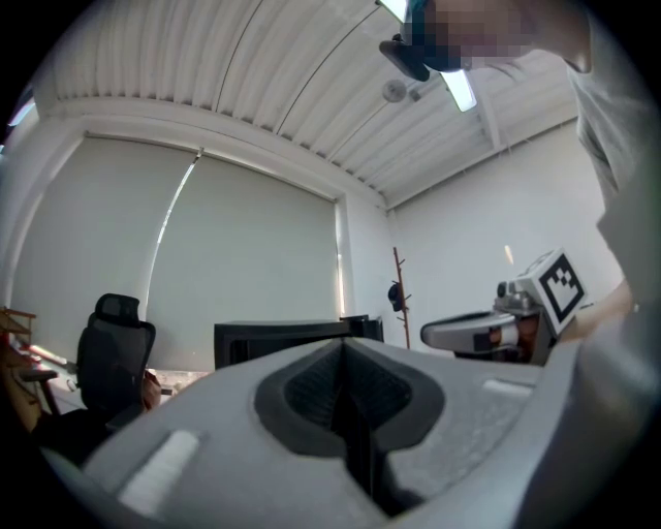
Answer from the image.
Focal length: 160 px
- Compared with the spot at pixel (378, 221), is the spot at pixel (428, 247) farther from the camera?
- no
- Please identify which of the spot at pixel (252, 262) and the spot at pixel (468, 231) is nearest the camera.
- Closer: the spot at pixel (252, 262)
- Can you tell if the spot at pixel (352, 129) is more than 2.4 m away from the camera?
- no
- Taking depth into account, what's the distance between the spot at pixel (378, 221) and the spot at pixel (352, 129)?
- Around 1.36 m.
